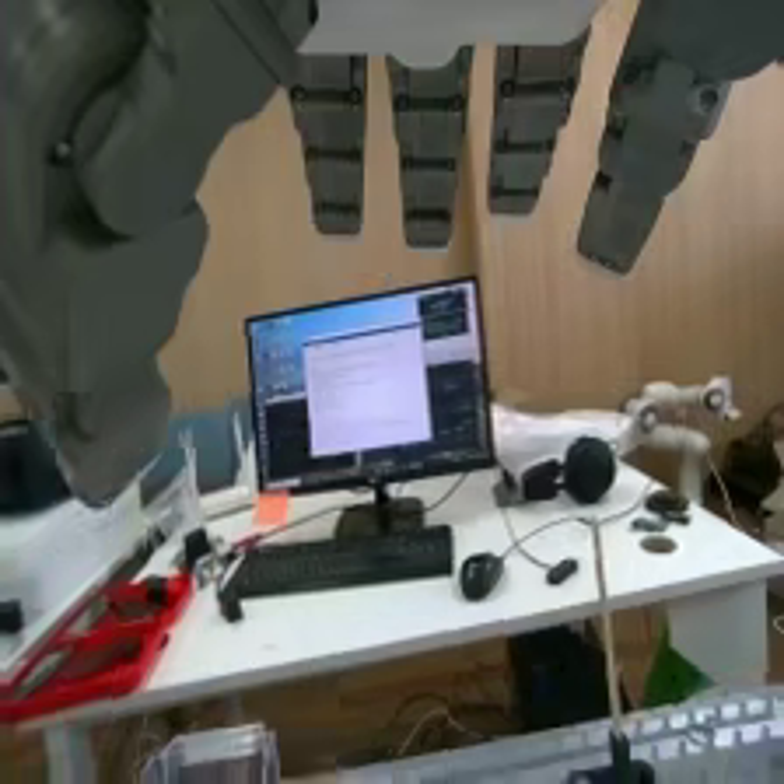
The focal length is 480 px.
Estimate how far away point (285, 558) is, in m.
0.984
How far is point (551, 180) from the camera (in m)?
2.547
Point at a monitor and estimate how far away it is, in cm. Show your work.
Pixel: (379, 390)
Edges: (255, 408), (485, 383)
Size in pixels = √((485 − 255)² + (408 − 383)²) = 231 px
Real size ≈ 52.1 cm
Depth = focal length × real size / size in pixels = 480 × 52.1 / 231 = 108.3 cm
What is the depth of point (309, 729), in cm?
163.0
